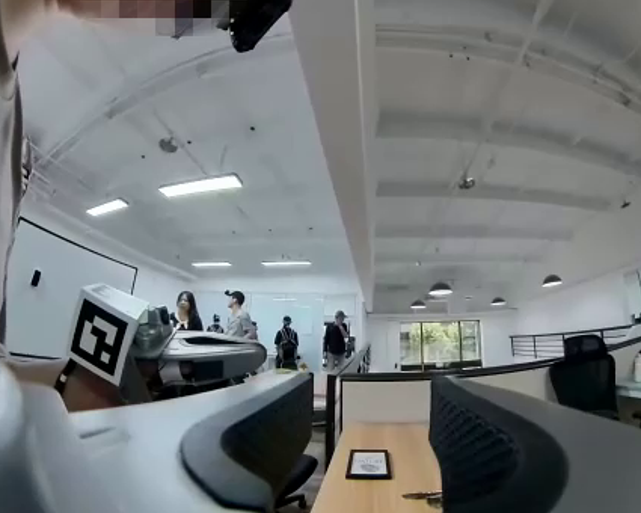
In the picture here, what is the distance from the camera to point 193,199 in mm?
4468

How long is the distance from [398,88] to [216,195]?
3.649 m

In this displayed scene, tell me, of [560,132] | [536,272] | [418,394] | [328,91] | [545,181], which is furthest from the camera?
[536,272]

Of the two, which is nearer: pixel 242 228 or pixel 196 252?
pixel 242 228

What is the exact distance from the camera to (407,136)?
2468mm

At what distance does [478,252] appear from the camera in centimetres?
527.7

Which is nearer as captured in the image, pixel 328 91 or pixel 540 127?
pixel 328 91

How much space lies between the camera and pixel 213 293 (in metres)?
6.239

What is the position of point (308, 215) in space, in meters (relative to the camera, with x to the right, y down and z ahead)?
(-0.264, -0.873, 4.838)

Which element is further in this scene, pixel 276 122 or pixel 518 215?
pixel 518 215

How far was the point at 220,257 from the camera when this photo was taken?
6419 mm

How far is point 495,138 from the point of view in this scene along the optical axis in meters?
2.197

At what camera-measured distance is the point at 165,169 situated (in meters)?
3.596

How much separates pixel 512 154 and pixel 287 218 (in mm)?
4355

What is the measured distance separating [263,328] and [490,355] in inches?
248.18

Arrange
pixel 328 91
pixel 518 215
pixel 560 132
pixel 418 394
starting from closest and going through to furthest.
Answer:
1. pixel 328 91
2. pixel 418 394
3. pixel 560 132
4. pixel 518 215

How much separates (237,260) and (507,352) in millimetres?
8067

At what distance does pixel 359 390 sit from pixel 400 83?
9.309 feet

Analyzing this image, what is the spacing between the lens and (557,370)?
0.828 meters

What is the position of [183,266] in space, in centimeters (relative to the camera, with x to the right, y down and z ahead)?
(-383.5, 23.6, 612.6)

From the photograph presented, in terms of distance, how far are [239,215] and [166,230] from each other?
2.406 metres

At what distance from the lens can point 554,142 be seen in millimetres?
1943

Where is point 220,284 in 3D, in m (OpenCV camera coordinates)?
(-2.814, 0.755, 6.354)
